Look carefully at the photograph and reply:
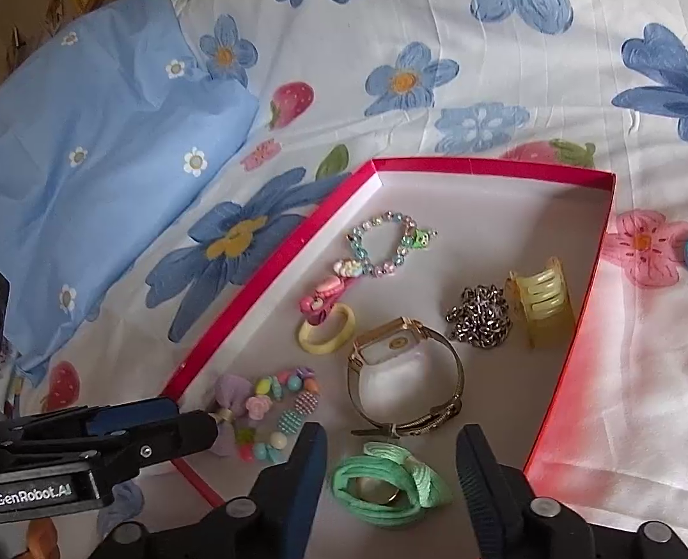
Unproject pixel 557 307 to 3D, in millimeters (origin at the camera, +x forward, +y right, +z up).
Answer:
(165, 99, -11)

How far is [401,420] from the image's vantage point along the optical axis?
17.5 cm

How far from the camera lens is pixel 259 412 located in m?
0.206

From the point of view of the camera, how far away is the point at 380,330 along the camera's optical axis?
20.0cm

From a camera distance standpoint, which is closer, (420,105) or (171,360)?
(171,360)

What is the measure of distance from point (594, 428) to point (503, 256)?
0.125 m

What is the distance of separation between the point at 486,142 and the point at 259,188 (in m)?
0.311

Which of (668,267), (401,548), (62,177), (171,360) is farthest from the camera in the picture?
(62,177)

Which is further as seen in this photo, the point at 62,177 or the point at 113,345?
the point at 62,177

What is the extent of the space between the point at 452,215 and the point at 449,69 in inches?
12.09

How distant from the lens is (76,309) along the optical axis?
500 millimetres

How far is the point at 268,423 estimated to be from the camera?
8.02 inches

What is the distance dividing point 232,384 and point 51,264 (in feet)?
1.684

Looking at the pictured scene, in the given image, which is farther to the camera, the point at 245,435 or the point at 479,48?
the point at 479,48

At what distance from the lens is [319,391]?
0.211 meters

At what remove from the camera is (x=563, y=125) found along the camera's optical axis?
330 mm

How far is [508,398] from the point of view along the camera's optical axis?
164 mm

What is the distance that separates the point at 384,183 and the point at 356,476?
25.6 centimetres

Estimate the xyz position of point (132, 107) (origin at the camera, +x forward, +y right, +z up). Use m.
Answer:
(0.675, -0.440, 0.365)

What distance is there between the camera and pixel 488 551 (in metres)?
0.067

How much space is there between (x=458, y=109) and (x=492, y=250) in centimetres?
27.8

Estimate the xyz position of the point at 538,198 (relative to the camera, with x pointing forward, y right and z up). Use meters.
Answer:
(0.254, 0.136, 0.062)

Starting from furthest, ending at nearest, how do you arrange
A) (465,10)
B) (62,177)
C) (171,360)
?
(62,177) → (465,10) → (171,360)
